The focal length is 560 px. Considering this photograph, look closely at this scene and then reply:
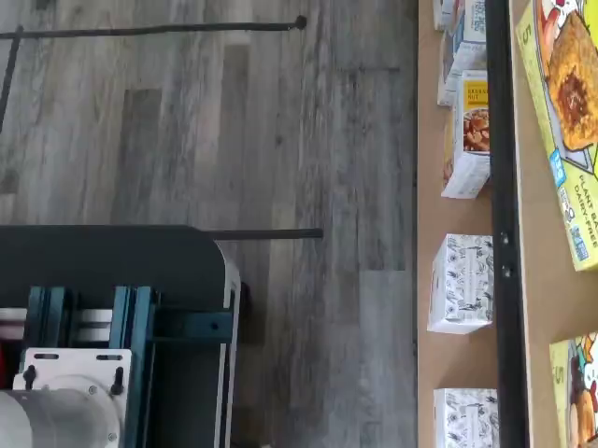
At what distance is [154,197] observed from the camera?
1145mm

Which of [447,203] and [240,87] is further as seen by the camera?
[240,87]

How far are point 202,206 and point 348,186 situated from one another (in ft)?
0.97

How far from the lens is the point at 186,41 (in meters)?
1.27

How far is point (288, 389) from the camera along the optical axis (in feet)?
3.39

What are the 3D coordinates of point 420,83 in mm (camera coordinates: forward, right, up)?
(1107, 223, 295)

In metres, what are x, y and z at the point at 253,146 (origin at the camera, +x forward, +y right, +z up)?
(1.173, -0.111, 0.184)

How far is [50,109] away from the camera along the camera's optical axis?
1256 mm

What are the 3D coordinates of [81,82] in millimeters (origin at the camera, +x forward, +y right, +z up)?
(1266, -502, 338)

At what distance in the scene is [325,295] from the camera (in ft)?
3.44

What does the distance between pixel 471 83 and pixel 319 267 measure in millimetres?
425

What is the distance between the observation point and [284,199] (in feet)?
3.71

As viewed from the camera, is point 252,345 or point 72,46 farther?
point 72,46

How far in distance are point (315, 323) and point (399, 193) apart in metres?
0.31

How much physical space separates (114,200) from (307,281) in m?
0.44

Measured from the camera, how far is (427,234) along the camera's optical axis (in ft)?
3.27

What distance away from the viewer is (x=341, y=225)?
1102 millimetres

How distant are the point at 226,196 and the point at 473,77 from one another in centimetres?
52.2

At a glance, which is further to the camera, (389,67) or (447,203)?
(389,67)

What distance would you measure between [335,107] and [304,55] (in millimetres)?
145

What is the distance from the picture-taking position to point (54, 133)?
1240 mm
